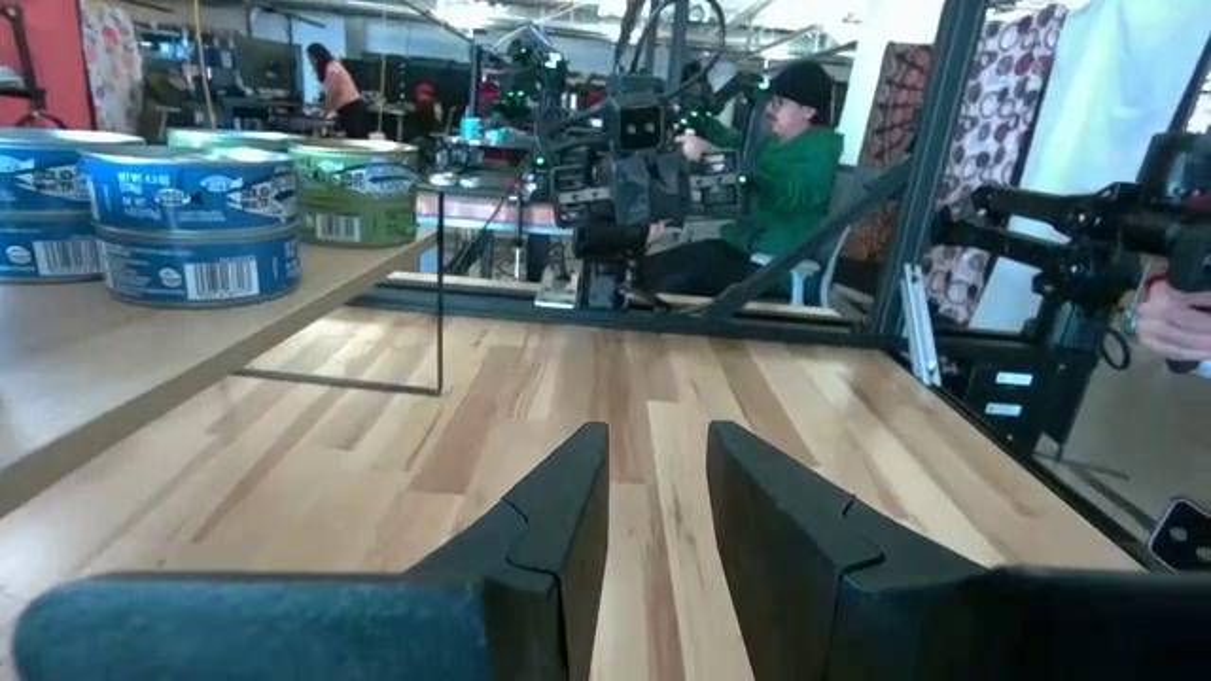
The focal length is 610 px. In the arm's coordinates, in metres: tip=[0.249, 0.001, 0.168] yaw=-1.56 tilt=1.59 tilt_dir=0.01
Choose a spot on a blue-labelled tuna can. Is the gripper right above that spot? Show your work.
Blue-labelled tuna can: pixel (48, 248)
Spot straight below the gripper: below the image
Offset right in the image ≈ -0.277 m
Offset up in the image ≈ 0.187 m
Image right, in the arm's axes = (cos(yaw), sin(yaw)) = (cos(-1.56), sin(-1.56)) = (0.011, -1.000)
Image up, in the arm's axes = (-sin(yaw), cos(yaw)) = (1.000, 0.011)
Move = offset right × image right + offset up × image up = -0.277 × (0.011, -1.000) + 0.187 × (1.000, 0.011) = (0.184, 0.279) m
Target = tip + move = (0.249, 0.001) + (0.184, 0.279) = (0.433, 0.280) m
Length of the move = √(0.184² + 0.279²) = 0.334 m
Lined up (within 0.02 m)? 0.334 ≥ 0.02, so no
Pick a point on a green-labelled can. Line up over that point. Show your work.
Green-labelled can: pixel (354, 171)
Spot straight below the gripper: below the image
Offset right in the image ≈ -0.183 m
Offset up in the image ≈ 0.320 m
Image right, in the arm's axes = (cos(yaw), sin(yaw)) = (cos(-1.56), sin(-1.56)) = (0.011, -1.000)
Image up, in the arm's axes = (-sin(yaw), cos(yaw)) = (1.000, 0.011)
Move = offset right × image right + offset up × image up = -0.183 × (0.011, -1.000) + 0.320 × (1.000, 0.011) = (0.318, 0.187) m
Target = tip + move = (0.249, 0.001) + (0.318, 0.187) = (0.567, 0.188) m
Length of the move = √(0.318² + 0.187²) = 0.369 m
Already lined up (within 0.02 m)? 0.369 ≥ 0.02, so no
